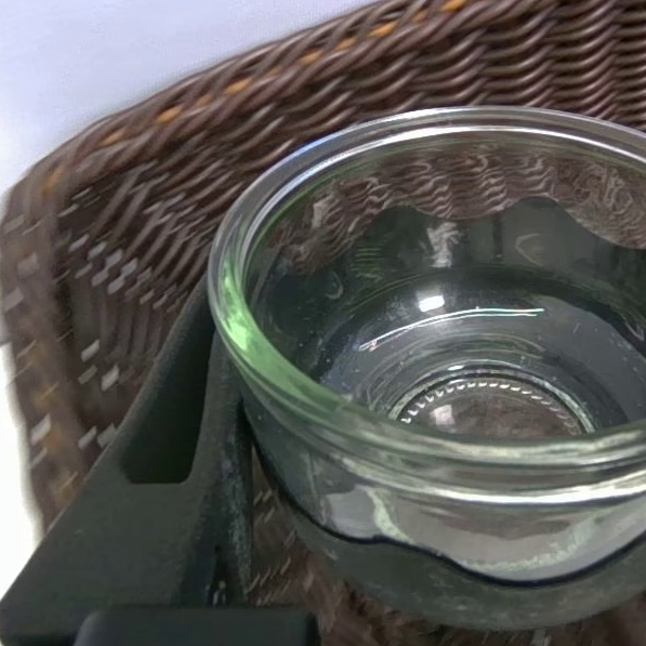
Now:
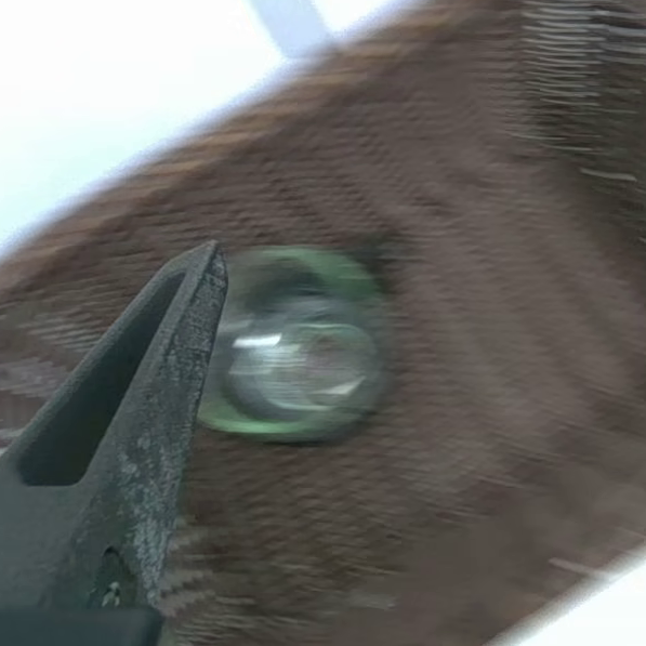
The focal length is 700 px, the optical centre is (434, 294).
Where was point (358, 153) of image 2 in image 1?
[581, 59]
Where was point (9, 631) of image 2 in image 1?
on the gripper
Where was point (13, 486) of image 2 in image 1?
on the gripper
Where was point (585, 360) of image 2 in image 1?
out of view
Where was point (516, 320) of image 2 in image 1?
out of view
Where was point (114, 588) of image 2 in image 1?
on the gripper
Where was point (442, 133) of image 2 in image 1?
out of view
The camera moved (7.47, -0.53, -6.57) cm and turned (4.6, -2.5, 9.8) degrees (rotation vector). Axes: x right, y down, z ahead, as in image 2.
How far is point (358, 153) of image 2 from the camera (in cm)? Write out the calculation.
In image 1: (581, 59)
Lens distortion: small
Corrected for the turn = (581, 59) rotated by (-4.6, 2.5, -9.8) degrees = (572, 94)
Disparity in x = 572 - 358 = 214 px
Pixels from centre = 572 - 434 = 138 px
Depth = (focal length × move right - pixels from centre × move ahead) / disparity = (700 × 7.47 - 138 × (-6.57)) / 214 = (5229 - (-906.66)) / 214 = 6135.66 / 214 = 28.7 cm
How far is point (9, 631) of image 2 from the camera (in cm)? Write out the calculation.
In image 1: it moves with the camera, so can't triangulate
Depth by eye ≈ 5.8 cm
